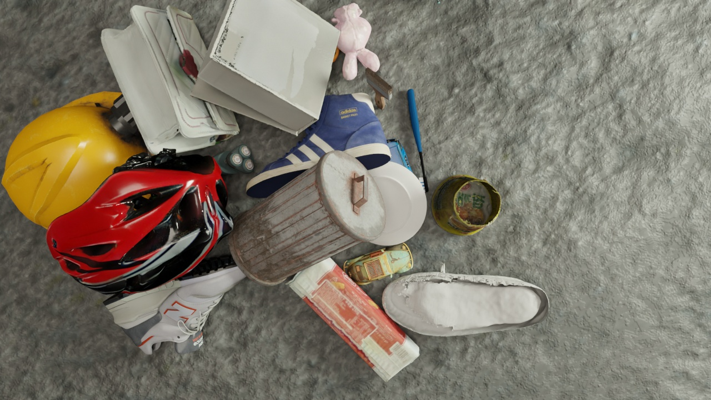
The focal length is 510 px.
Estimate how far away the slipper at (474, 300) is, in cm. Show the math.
Opposite edges: (381, 299), (548, 299)
Real size across the line of sight: about 25.9 cm
Apparent size = 548 - 381 = 167 px
Distance = focal length * real size / apparent size = 510 * 25.9 / 167 = 79.1 cm
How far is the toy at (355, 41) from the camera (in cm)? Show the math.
Opposite edges: (338, 8), (354, 78)
Real size across the line of sight: about 11.3 cm
Apparent size = sqrt((354 - 338)^2 + (78 - 8)^2) = 72 px
Distance = focal length * real size / apparent size = 510 * 11.3 / 72 = 80.0 cm
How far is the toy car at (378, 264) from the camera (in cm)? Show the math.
Opposite edges: (346, 273), (411, 252)
Real size across the line of sight: about 10.7 cm
Apparent size = sqrt((411 - 346)^2 + (273 - 252)^2) = 68 px
Distance = focal length * real size / apparent size = 510 * 10.7 / 68 = 80.2 cm
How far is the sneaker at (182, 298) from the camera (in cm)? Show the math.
Opposite edges: (116, 324), (244, 274)
Real size across the line of sight: about 21.2 cm
Apparent size = sqrt((244 - 116)^2 + (324 - 274)^2) = 137 px
Distance = focal length * real size / apparent size = 510 * 21.2 / 137 = 78.9 cm
